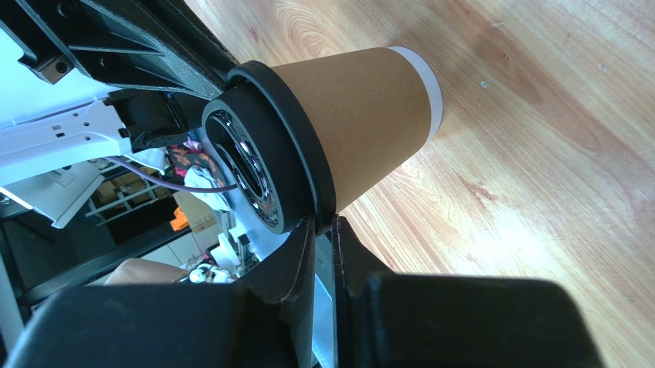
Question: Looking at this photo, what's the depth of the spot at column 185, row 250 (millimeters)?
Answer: about 4147 millimetres

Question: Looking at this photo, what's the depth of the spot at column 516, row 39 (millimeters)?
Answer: about 132 millimetres

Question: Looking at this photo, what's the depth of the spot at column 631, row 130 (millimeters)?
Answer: about 115 millimetres

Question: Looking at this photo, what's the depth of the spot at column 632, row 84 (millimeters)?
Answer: about 109 millimetres

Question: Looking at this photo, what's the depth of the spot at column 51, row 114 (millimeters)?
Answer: about 722 millimetres

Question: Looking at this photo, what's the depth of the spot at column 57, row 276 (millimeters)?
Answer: about 3728 millimetres

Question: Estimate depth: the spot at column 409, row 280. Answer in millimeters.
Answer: about 34 millimetres

